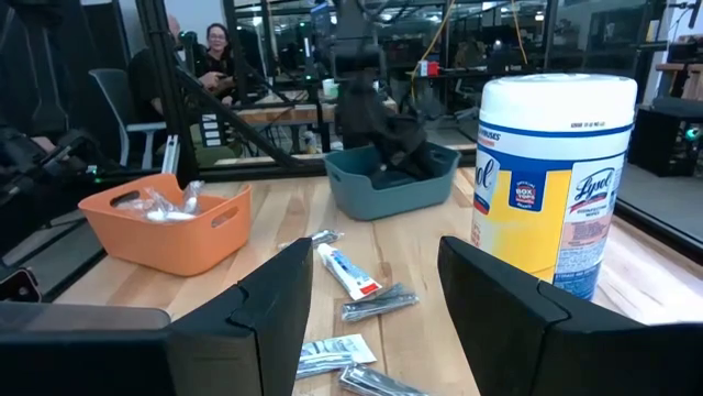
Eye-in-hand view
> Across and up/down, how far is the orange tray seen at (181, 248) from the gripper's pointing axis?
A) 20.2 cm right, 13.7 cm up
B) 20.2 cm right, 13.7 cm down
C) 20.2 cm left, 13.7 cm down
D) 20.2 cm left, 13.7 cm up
C) 20.2 cm left, 13.7 cm down
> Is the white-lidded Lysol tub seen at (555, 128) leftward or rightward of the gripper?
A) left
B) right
B) right
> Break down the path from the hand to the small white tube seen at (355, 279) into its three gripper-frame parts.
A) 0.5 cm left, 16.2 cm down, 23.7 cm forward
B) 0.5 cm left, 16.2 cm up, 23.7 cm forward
A) 0.5 cm left, 16.2 cm down, 23.7 cm forward
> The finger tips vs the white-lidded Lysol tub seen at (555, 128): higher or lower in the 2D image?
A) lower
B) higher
A) lower
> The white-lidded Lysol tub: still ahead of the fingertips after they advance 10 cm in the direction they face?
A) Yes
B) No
A) Yes
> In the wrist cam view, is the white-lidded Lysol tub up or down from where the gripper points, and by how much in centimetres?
1.8 cm up.
